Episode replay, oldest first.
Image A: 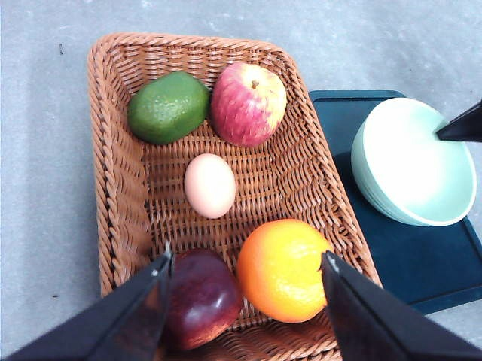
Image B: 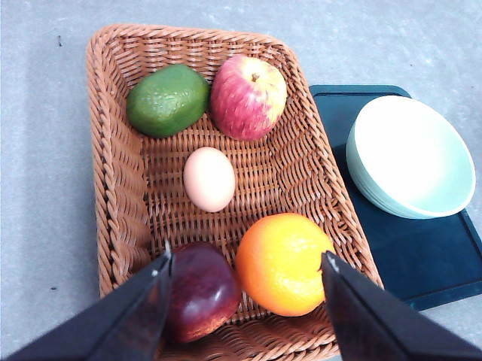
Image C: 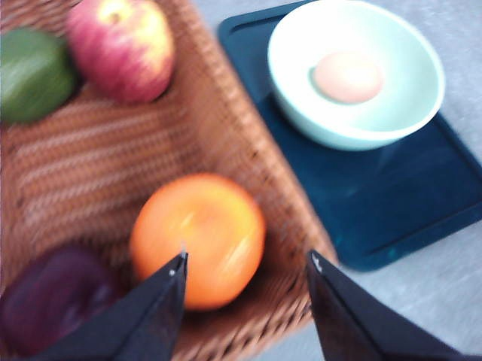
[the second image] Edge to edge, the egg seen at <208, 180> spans 4.3 cm.
